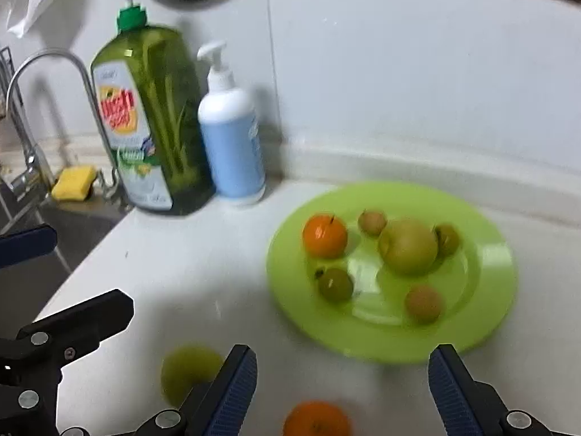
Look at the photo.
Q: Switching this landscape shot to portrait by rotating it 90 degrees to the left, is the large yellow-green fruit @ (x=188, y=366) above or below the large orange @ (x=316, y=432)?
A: below
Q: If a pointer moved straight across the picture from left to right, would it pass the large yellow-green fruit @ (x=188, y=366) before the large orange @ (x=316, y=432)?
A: yes
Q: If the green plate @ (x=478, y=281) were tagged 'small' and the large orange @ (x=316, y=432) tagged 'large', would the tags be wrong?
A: yes
